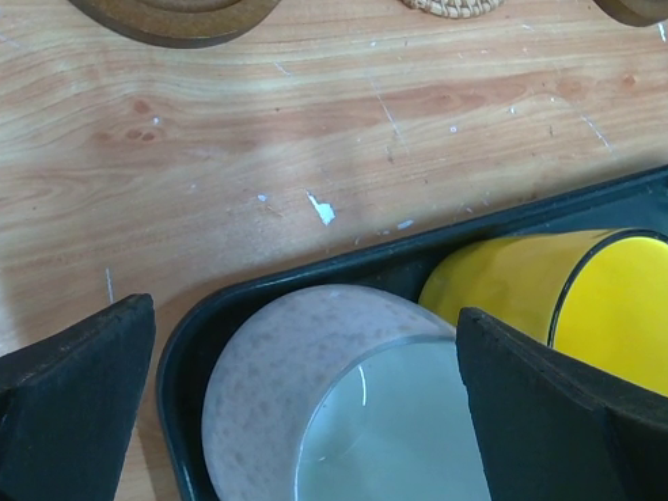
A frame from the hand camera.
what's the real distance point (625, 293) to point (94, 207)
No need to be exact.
approximately 217mm
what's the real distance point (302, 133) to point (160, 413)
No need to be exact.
approximately 124mm
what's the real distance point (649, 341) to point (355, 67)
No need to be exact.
approximately 170mm
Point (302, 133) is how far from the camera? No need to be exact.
approximately 226mm
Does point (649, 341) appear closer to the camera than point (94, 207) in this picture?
no
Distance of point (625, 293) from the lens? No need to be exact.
approximately 228mm
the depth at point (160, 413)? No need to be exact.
approximately 182mm
